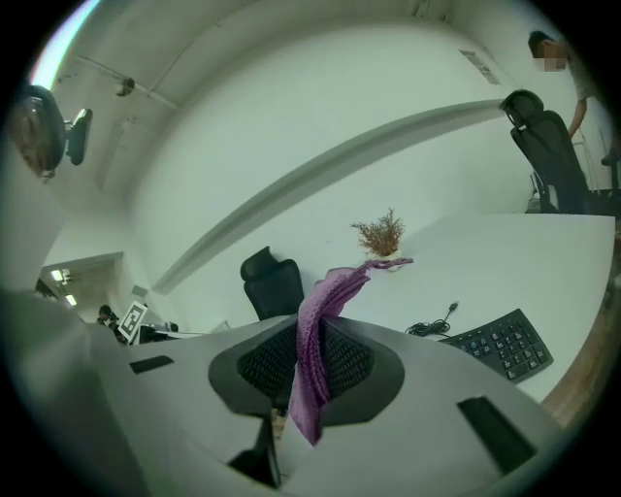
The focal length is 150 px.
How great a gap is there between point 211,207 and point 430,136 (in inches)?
68.34

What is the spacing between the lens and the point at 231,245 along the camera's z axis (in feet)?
3.715

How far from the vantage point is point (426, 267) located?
1.566ft

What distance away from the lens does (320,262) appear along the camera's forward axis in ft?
3.376

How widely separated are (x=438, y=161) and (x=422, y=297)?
1058mm

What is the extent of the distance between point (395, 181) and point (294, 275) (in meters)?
0.924

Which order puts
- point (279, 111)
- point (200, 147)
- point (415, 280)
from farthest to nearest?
1. point (200, 147)
2. point (279, 111)
3. point (415, 280)

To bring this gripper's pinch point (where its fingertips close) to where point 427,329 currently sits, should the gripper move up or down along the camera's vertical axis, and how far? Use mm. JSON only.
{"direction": "down", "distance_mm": 127}

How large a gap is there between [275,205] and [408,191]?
0.942 m

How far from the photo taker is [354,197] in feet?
3.053

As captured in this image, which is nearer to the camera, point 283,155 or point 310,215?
point 283,155

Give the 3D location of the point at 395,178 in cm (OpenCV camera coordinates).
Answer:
(56.8, -45.7, 86.3)

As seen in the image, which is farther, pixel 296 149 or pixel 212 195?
pixel 212 195

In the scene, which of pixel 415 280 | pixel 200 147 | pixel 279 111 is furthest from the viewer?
pixel 200 147

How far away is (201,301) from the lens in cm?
128.9

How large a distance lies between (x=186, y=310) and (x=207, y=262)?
83.1 cm

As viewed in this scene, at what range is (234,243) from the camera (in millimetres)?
1125

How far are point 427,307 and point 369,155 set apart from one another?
96.1cm

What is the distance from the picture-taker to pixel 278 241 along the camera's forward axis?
106.0 centimetres

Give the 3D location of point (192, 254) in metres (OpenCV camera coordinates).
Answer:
(-1.135, 0.087, 1.185)

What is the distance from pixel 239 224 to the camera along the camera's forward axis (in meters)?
1.095

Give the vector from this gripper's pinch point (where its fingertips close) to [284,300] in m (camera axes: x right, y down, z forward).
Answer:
(-0.173, 0.319, 0.851)

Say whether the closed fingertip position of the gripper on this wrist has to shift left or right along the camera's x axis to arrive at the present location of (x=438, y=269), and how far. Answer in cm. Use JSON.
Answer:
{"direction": "right", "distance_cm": 45.2}

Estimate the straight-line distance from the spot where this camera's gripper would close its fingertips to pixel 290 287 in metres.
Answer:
0.875

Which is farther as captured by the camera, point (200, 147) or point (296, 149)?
point (200, 147)

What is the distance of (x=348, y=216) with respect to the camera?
37.58 inches

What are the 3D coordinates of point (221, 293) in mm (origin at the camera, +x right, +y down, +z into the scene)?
(-839, 450, 1221)
